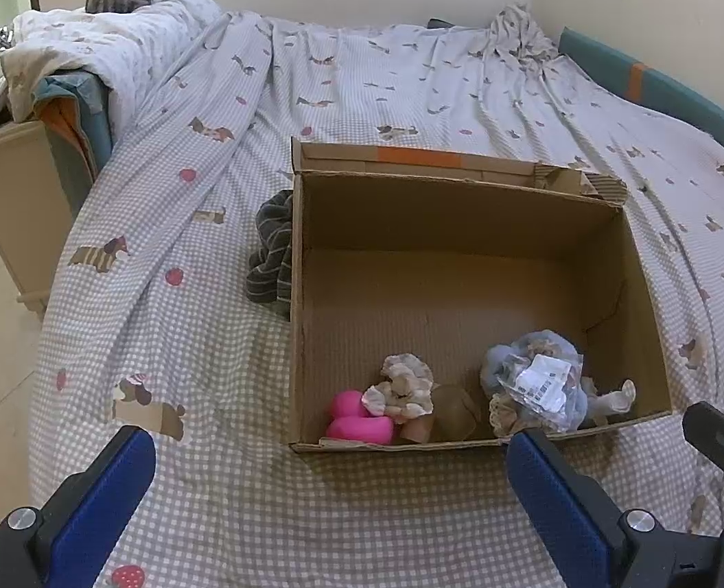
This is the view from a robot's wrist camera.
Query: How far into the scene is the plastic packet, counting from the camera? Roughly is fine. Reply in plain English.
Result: Roughly 27 centimetres from the viewpoint.
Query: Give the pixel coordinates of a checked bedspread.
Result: (336, 559)
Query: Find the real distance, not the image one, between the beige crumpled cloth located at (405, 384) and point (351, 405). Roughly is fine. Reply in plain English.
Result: My estimate is 4 centimetres.
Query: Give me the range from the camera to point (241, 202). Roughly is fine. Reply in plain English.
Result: I'd estimate 52 centimetres.
